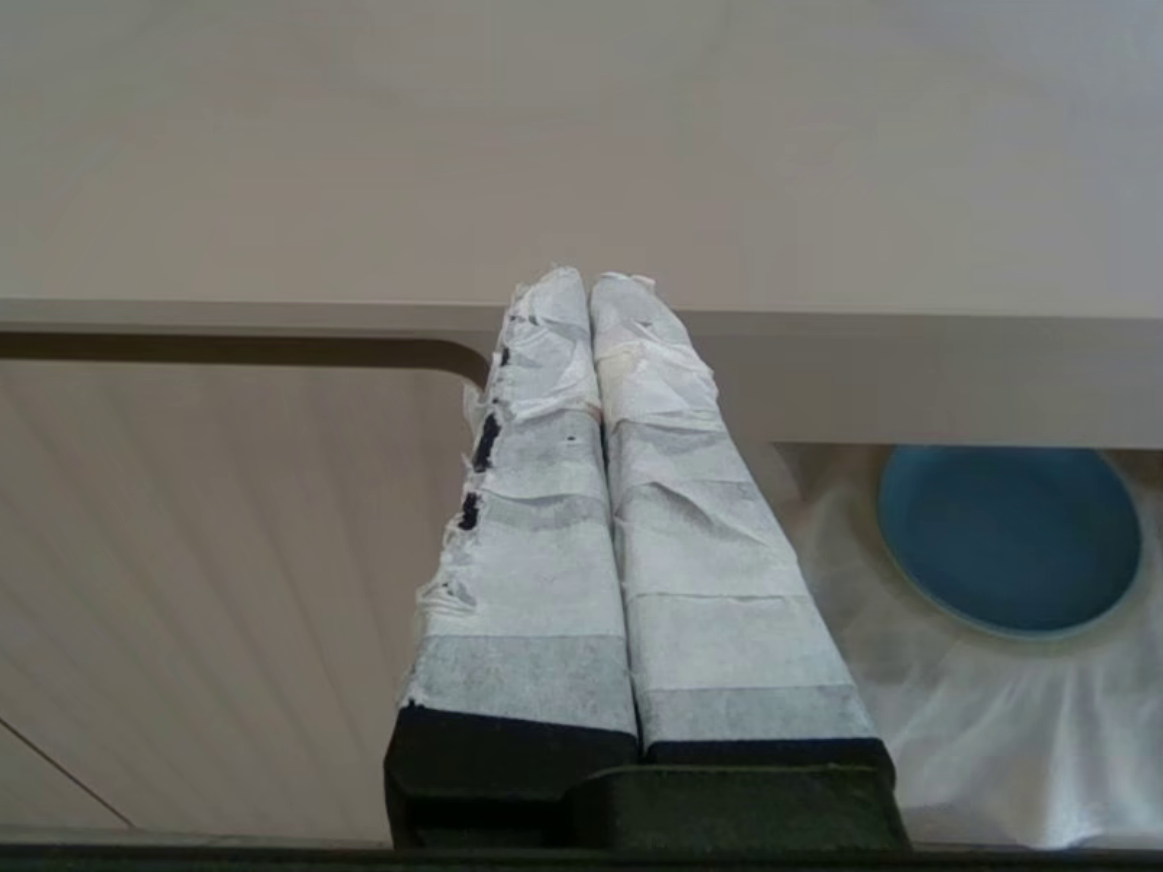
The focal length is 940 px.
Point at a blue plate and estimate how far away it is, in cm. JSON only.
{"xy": [1011, 533], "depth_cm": 72.3}
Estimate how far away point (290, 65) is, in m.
0.437
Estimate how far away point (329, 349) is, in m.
0.360
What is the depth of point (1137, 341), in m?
0.339
